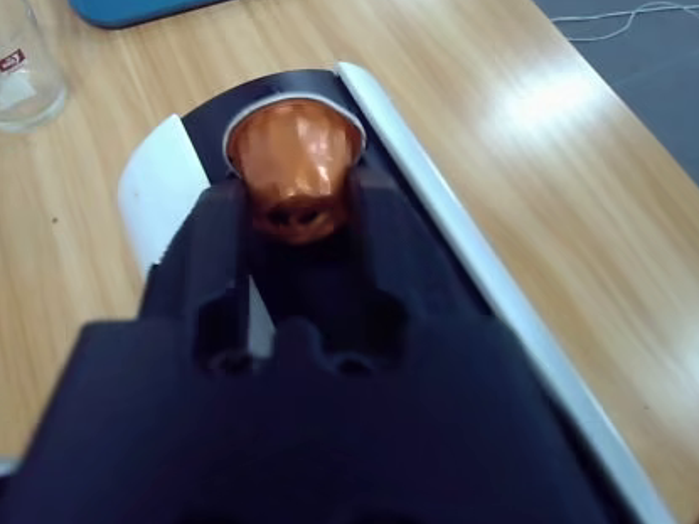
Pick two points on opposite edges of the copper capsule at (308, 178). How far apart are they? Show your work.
True size ≈ 3.5 cm
Edges: (277, 98), (330, 232)
Size in pixels = √((330 - 277)² + (232 - 98)²) = 144 px
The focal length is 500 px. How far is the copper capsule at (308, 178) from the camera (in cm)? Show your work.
Distance from the camera = focal length × true size / size in pixels = 500 × 3.5 / 144 = 12.2 cm
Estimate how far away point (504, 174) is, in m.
0.40
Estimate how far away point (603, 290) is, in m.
0.36
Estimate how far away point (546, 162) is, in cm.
40.6
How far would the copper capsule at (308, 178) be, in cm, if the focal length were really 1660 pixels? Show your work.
Distance from the camera = focal length × true size / size in pixels = 1660 × 3.5 / 144 = 40.3 cm
